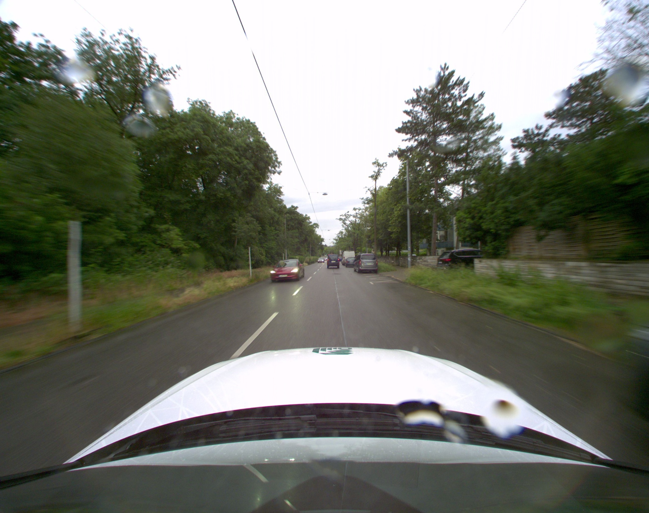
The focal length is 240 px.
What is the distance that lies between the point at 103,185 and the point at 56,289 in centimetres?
656

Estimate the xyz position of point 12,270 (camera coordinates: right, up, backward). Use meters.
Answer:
(-11.56, -0.55, -8.87)

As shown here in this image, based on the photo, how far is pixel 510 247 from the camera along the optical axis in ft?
39.7

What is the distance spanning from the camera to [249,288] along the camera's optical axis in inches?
492

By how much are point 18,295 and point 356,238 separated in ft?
170

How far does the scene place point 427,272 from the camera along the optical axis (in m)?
12.9

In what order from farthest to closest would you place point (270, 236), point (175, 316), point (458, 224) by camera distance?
point (270, 236) > point (458, 224) > point (175, 316)

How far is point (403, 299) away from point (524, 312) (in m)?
3.43

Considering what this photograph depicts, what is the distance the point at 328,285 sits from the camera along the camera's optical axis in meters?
12.7

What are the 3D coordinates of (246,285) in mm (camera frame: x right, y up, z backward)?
(-4864, -1760, -14233)

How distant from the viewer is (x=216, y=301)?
902 cm

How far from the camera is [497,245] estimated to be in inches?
498

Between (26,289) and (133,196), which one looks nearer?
(133,196)

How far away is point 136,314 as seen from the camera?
6.60 m

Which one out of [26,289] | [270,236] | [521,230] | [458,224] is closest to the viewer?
[26,289]

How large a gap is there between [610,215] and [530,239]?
13.2 feet

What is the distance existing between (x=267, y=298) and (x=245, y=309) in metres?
1.95

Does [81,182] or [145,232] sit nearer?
[81,182]

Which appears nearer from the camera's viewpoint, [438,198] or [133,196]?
[133,196]

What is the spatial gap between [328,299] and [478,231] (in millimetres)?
9842

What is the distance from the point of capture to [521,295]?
6.20 meters

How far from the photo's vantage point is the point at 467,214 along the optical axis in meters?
13.6

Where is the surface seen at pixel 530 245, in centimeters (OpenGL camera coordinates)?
(903, 42, -1090)
